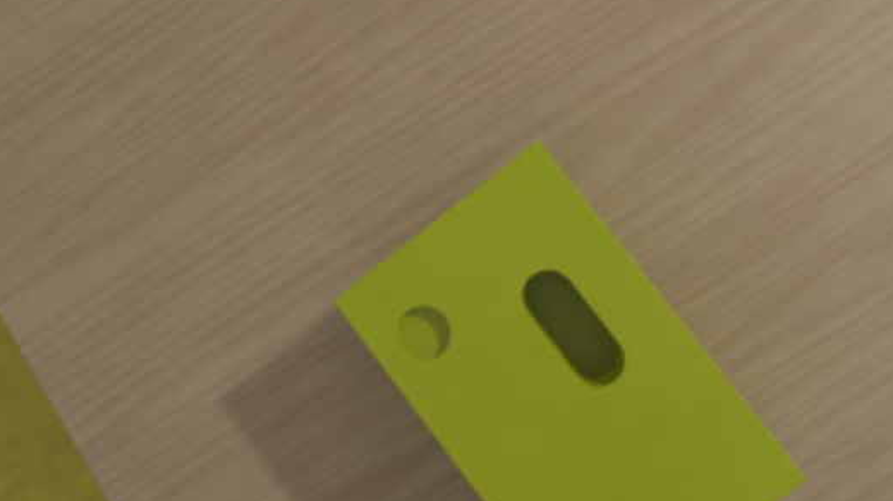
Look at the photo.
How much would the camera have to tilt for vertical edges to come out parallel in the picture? 82°.
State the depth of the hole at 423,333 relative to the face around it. 0.5 centimetres.
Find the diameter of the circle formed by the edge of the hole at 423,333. 2.1 centimetres.
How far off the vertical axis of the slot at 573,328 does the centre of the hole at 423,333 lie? 5.7 centimetres.
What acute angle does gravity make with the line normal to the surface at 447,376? 0°.
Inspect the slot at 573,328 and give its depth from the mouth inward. 2.6 centimetres.
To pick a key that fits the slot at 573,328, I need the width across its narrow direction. 2.1 centimetres.
